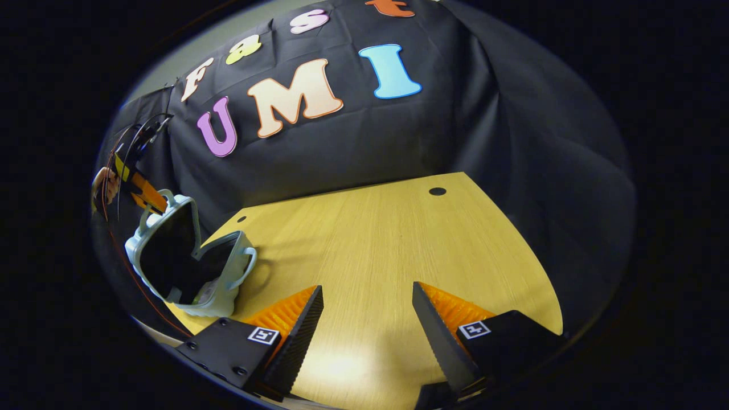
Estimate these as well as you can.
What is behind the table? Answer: A black cloth hangs behind the table.
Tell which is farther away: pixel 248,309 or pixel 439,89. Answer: pixel 439,89
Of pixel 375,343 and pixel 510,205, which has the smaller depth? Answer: pixel 375,343
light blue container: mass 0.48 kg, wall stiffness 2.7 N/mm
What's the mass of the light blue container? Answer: The light blue container has a mass of 0.48 kg.
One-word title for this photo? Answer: Workspace
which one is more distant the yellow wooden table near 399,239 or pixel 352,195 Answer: pixel 352,195
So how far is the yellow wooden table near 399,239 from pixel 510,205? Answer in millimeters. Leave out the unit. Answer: 706
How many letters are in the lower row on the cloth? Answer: Three letters.
